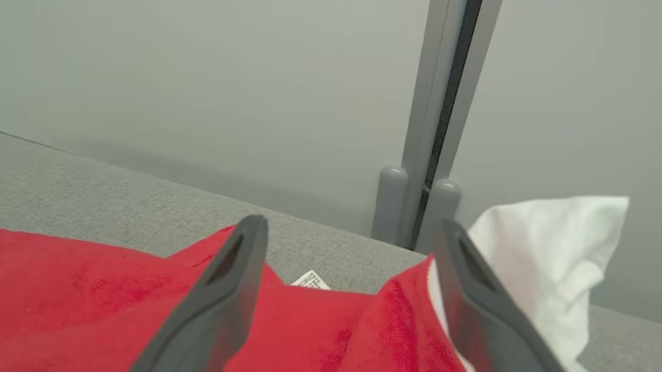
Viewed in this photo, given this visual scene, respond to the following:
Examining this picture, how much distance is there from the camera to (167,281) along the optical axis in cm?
24.6

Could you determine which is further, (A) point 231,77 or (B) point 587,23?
(A) point 231,77

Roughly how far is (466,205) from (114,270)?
428 millimetres

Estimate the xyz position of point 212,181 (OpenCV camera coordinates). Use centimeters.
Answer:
(-19.6, -0.7, 71.3)

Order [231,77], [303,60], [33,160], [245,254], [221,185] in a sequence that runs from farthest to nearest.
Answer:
[221,185] > [231,77] > [303,60] > [33,160] > [245,254]

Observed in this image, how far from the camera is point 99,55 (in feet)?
2.113

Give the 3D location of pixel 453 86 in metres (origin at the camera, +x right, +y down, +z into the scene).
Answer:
(0.138, -0.113, 0.478)

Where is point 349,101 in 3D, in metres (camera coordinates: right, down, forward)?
(0.022, -0.105, 0.525)

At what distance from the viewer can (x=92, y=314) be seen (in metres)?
0.229

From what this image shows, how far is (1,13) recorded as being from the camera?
672mm

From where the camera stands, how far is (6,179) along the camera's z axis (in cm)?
33.9

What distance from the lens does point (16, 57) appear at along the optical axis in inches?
28.38

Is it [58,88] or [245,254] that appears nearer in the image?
[245,254]

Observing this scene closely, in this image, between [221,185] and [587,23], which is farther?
[221,185]

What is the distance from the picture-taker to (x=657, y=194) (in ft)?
1.440

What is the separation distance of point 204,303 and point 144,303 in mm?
178

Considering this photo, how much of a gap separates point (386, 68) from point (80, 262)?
35.9 cm

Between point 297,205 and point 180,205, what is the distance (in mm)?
342

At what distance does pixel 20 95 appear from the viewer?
78.0cm

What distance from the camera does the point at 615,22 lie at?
37.0 cm

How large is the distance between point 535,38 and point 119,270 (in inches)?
15.98

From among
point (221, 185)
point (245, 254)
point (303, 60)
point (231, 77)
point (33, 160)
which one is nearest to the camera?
point (245, 254)

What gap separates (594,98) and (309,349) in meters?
0.379
